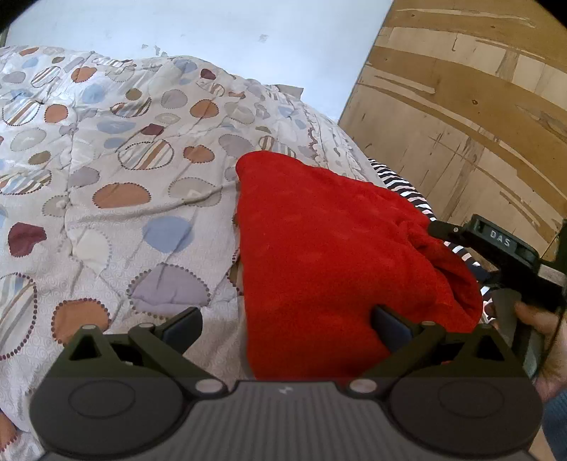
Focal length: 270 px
camera distance: pixel x=177, y=135 less than pixel x=177, y=75?

yes

Pixel x=272, y=53 or pixel x=190, y=141, which one's closer?

The nearer to the camera, of pixel x=190, y=141 and pixel x=272, y=53, is pixel x=190, y=141.

Check whether the distance from the camera to pixel x=456, y=189 is below 0.31 metres.

no

What's the 3D distance pixel x=338, y=36 to pixel x=386, y=38?

The straight-line distance between pixel x=338, y=36 and pixel x=386, y=38 is 0.28 metres.

What depth does the camera see pixel x=338, y=36 at?

Along the camera's viewing axis, pixel x=338, y=36 is 1.12 metres out.

What is the Euclidean distance between pixel x=177, y=75 and pixel x=272, y=53?

A straight line from pixel x=177, y=75 to pixel x=272, y=53 would be 0.95 metres long.

What's the distance to pixel x=386, y=38 from the camera position?

Pixel x=386, y=38 appears at a camera distance of 1.06 metres.

